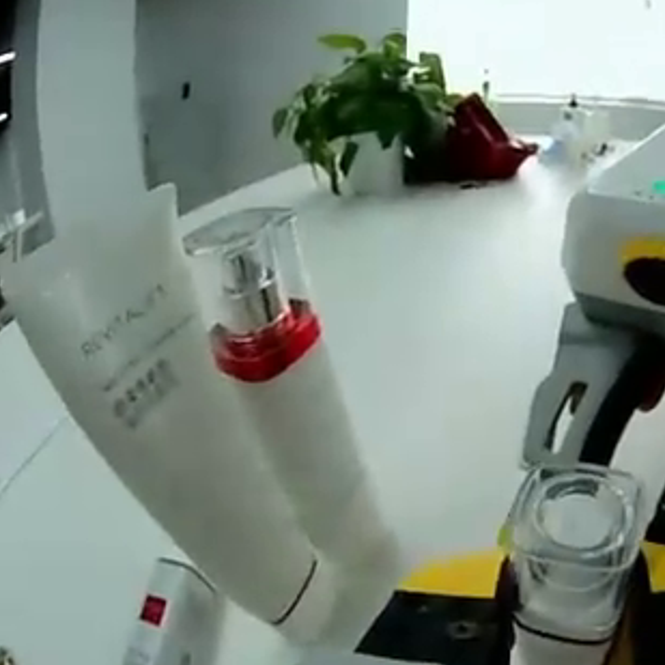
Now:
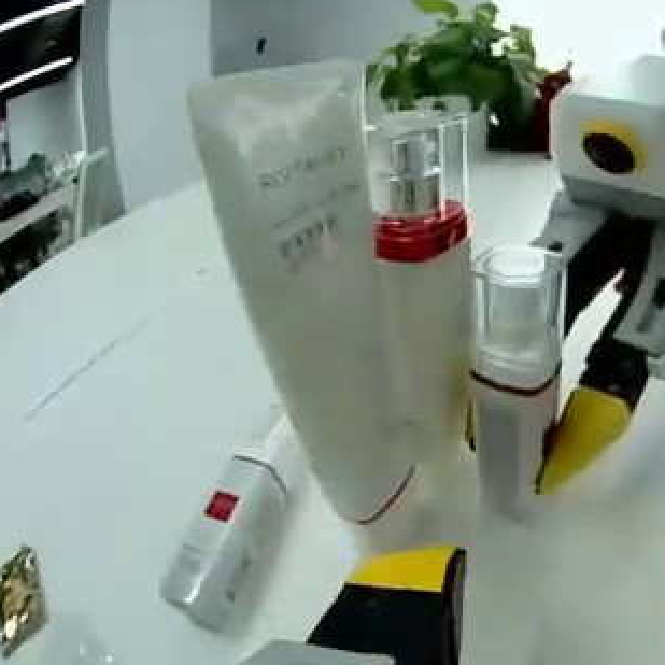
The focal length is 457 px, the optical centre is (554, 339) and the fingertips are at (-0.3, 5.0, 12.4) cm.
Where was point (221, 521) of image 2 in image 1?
[155, 625]
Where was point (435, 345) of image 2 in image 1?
[310, 446]
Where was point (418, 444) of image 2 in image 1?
[315, 538]
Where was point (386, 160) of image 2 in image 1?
[226, 274]
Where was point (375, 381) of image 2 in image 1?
[252, 496]
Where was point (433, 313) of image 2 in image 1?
[300, 417]
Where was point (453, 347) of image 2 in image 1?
[329, 444]
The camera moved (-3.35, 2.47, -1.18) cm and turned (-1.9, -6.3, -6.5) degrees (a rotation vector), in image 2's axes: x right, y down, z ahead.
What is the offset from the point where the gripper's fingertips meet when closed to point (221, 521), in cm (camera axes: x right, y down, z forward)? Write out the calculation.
Same point in image 1: (155, 625)
Lens distortion: too large to triangulate
Depth by eye ~ 14.7 cm
Right of the camera ~ -14.4 cm
Down from the camera ~ 7.9 cm
Offset = (right, down, depth) - fingertips = (-14.4, 7.9, 14.7) - (-0.3, 5.0, 12.4) = (-14.1, 2.9, 2.3) cm
Would the fingertips close on that exact spot? no
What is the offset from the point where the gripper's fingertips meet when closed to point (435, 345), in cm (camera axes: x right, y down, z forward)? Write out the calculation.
Same point in image 1: (310, 446)
Lens distortion: too large to triangulate
Depth by eye ~ 17.2 cm
Right of the camera = (x - centre x) * depth / focal length = (435 - 554) * 17.2 / 457 = -4.5 cm
Down from the camera = (y - centre y) * depth / focal length = (345 - 339) * 17.2 / 457 = 0.2 cm
Offset = (right, down, depth) - fingertips = (-4.5, 0.2, 17.2) - (-0.3, 5.0, 12.4) = (-4.2, -4.8, 4.8) cm
Would the fingertips close on that exact spot? no
